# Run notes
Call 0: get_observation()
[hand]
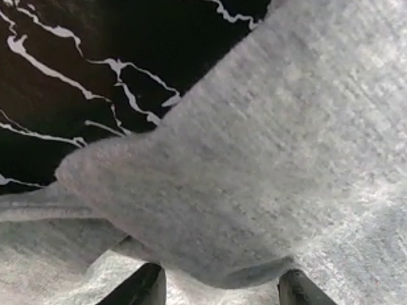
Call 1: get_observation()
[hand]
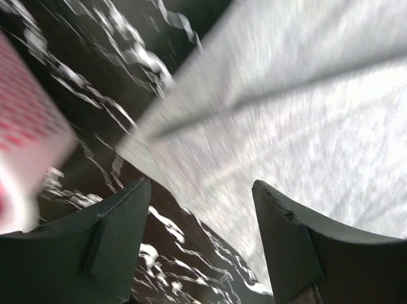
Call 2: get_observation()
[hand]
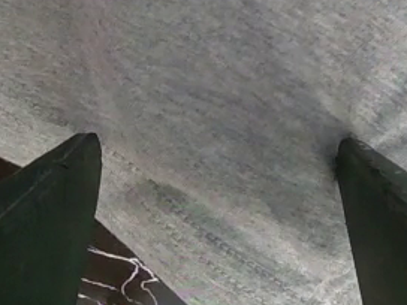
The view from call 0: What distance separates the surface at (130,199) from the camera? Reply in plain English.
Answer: Depth: 10.4 centimeters.
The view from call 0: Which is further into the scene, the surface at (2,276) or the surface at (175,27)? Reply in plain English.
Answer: The surface at (2,276), by depth.
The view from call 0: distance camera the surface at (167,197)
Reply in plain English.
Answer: I'd say 10.4 centimeters.
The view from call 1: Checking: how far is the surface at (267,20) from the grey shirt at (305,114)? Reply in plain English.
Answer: Roughly 7.2 centimeters.
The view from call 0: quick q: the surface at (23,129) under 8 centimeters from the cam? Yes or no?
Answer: No.
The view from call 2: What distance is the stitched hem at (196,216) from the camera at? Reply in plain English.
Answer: 17.5 centimeters or so.
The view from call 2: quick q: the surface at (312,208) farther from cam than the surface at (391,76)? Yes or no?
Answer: Yes.
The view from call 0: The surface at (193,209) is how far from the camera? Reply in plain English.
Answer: Maybe 10.8 centimeters.
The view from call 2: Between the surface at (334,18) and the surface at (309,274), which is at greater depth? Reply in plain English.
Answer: the surface at (309,274)
